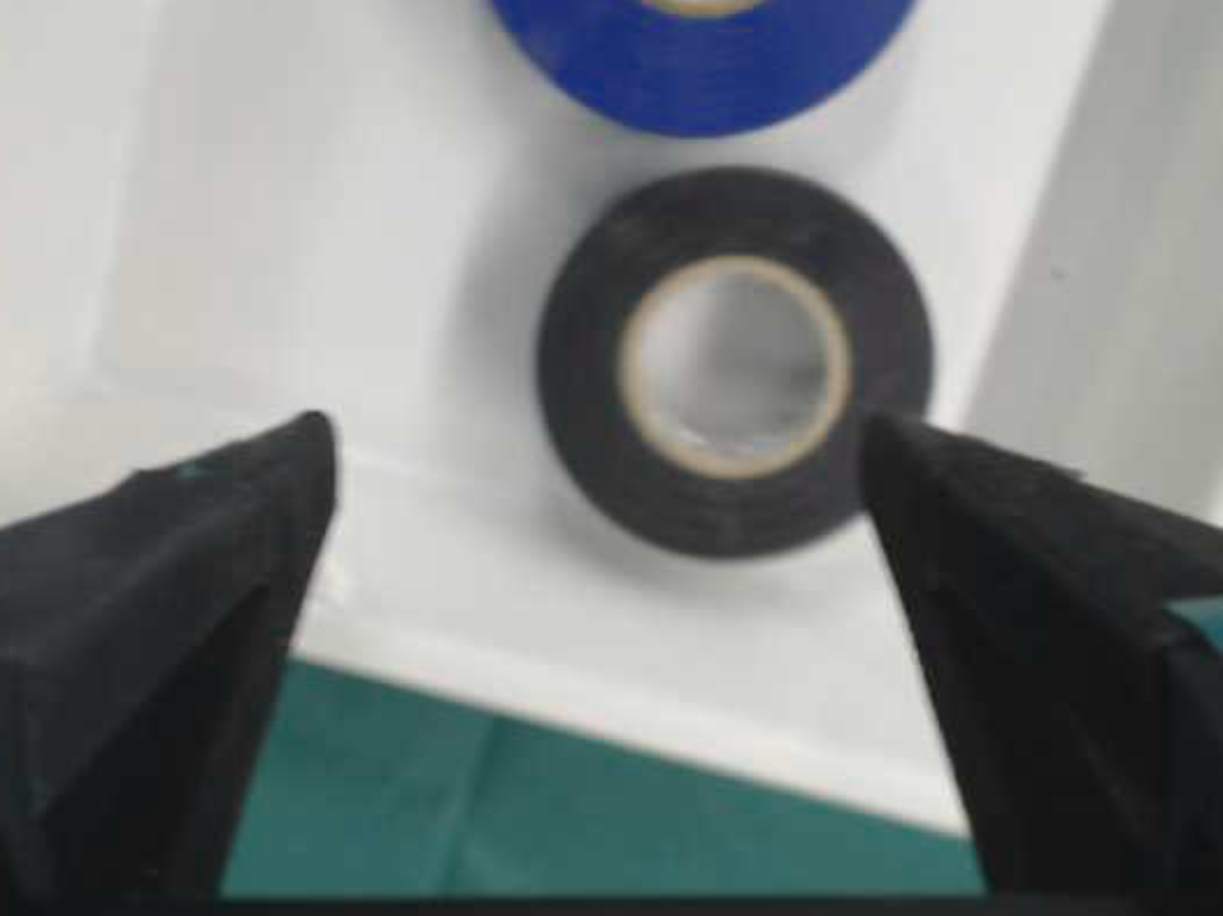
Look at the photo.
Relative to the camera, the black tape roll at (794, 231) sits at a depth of 23.3 centimetres.
